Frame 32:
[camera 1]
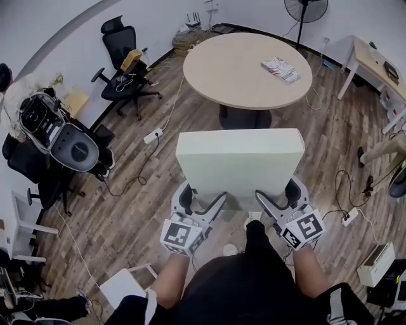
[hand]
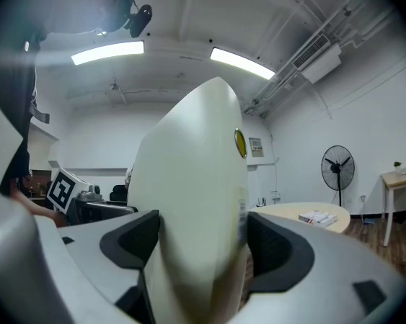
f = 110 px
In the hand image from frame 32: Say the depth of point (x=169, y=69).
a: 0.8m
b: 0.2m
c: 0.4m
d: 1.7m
d: 1.7m
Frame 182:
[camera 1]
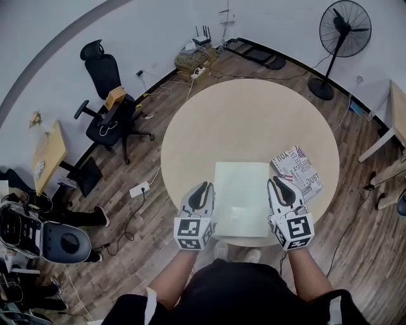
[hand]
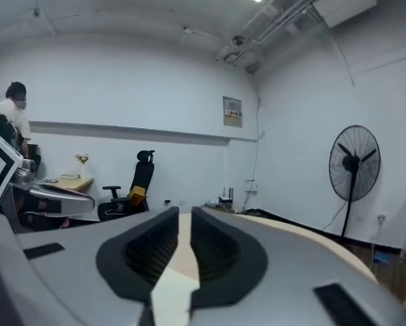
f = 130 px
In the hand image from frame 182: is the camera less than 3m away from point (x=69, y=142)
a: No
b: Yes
b: Yes
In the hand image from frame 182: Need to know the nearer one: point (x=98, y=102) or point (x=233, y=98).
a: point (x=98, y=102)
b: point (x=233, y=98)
a: point (x=98, y=102)
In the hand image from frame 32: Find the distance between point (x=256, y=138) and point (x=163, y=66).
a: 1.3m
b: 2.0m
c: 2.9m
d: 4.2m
c: 2.9m
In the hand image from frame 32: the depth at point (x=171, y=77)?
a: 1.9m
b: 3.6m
a: 1.9m
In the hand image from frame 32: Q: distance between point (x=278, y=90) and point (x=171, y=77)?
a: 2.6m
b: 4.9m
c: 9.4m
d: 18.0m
a: 2.6m
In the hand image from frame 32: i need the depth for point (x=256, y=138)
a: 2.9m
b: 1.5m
a: 2.9m
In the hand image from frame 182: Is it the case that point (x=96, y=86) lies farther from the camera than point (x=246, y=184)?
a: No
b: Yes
a: No
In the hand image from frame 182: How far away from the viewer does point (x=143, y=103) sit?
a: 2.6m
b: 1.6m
b: 1.6m
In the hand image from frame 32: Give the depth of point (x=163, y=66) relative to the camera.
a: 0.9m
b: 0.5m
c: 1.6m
c: 1.6m
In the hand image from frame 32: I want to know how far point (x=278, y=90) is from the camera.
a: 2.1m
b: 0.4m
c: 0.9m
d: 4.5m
a: 2.1m
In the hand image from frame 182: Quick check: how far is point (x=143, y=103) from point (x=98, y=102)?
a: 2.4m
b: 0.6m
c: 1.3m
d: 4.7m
b: 0.6m
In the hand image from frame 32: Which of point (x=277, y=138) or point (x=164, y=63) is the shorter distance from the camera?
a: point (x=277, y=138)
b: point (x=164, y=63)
b: point (x=164, y=63)
